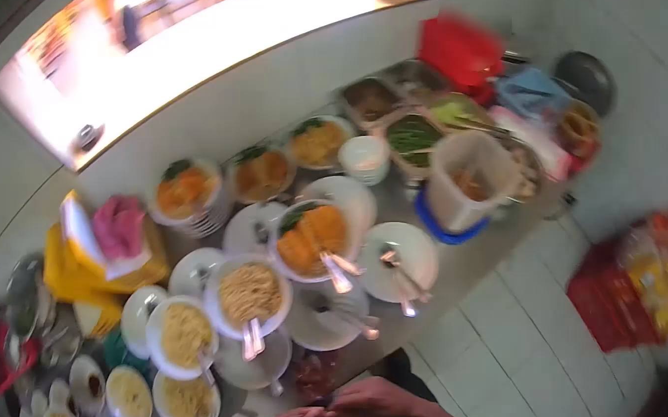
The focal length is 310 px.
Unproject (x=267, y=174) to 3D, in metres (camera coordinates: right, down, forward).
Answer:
(-0.168, -0.088, 0.759)

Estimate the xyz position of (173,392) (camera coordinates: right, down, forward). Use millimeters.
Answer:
(-353, 401, 509)

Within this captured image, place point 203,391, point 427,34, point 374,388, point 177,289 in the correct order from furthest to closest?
1. point 427,34
2. point 177,289
3. point 203,391
4. point 374,388

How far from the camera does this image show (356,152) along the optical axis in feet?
2.19

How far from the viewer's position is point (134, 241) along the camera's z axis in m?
0.58

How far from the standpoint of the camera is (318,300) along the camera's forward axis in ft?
1.97

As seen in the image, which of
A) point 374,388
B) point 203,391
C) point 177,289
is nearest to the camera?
point 374,388

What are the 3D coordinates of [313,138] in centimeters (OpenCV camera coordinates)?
(-5.3, -18.0, 77.0)

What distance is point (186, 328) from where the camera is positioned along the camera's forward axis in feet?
1.73

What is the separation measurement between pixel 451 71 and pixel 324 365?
0.80m

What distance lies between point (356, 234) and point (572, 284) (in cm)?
148.1

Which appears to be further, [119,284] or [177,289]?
[177,289]

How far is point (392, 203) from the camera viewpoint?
798 mm

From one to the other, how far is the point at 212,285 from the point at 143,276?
0.18 metres

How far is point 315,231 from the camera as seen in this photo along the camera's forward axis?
0.60 m

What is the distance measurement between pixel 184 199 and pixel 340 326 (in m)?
0.42

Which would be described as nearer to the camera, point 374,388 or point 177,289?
point 374,388

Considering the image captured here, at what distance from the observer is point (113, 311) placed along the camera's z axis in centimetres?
55.3

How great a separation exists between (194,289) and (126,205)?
0.26m

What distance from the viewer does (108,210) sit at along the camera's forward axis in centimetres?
56.0

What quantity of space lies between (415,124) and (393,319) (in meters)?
0.52

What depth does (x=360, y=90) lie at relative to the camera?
2.729ft
